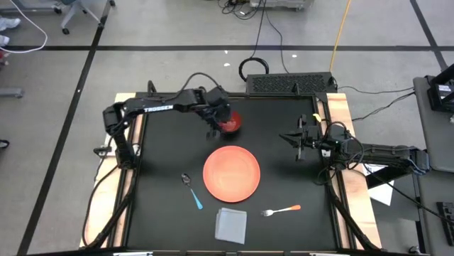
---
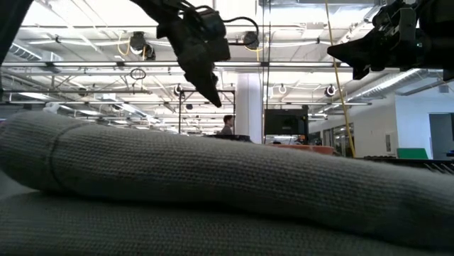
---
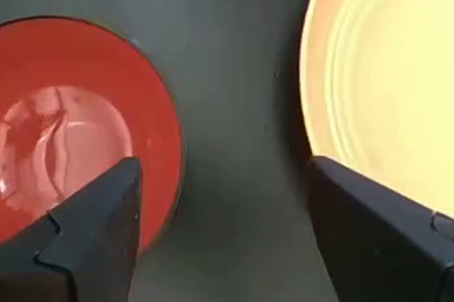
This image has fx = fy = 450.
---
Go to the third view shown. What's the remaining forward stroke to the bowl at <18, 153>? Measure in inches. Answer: 3.6 inches
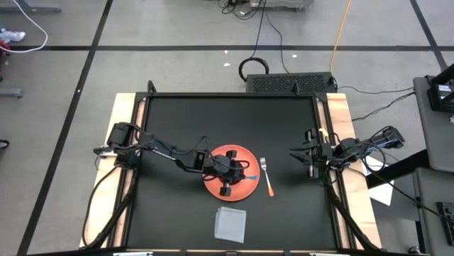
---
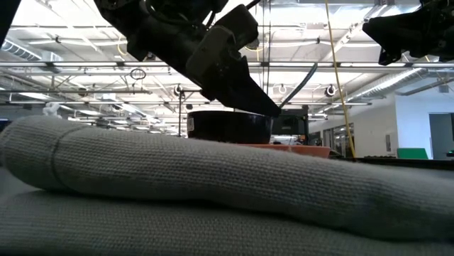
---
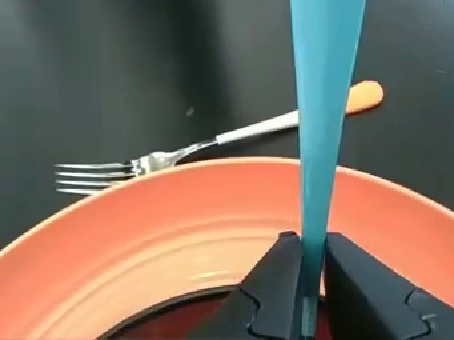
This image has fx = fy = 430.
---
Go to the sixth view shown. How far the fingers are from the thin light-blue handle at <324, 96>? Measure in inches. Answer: 1.8 inches
